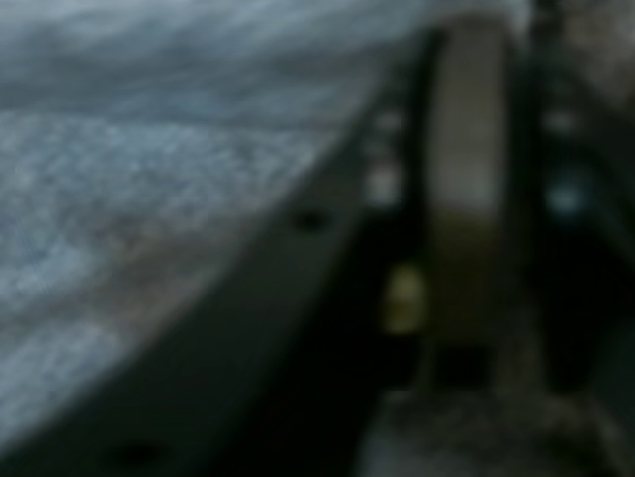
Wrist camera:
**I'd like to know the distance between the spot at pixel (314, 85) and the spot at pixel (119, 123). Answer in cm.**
3.5cm.

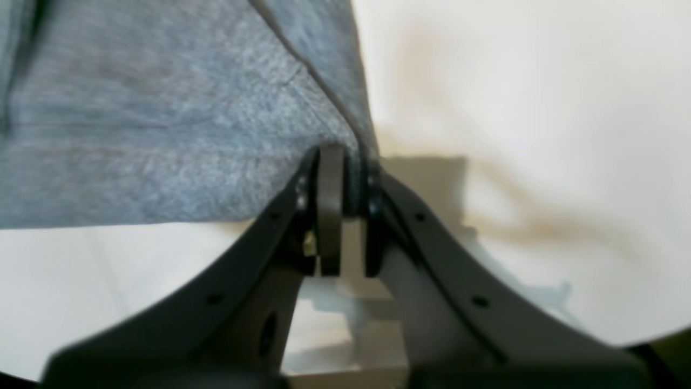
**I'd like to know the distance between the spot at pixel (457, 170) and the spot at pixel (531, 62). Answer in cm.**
5.4cm.

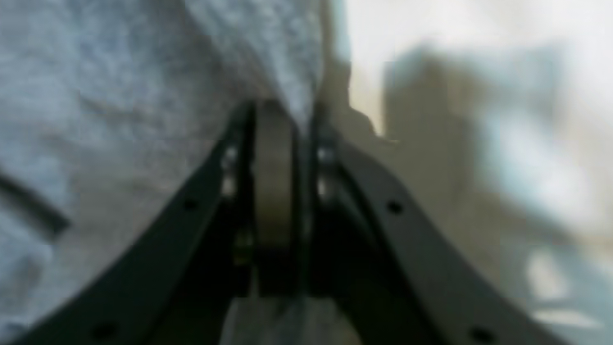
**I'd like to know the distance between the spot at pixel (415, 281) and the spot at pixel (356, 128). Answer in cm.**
7.5cm.

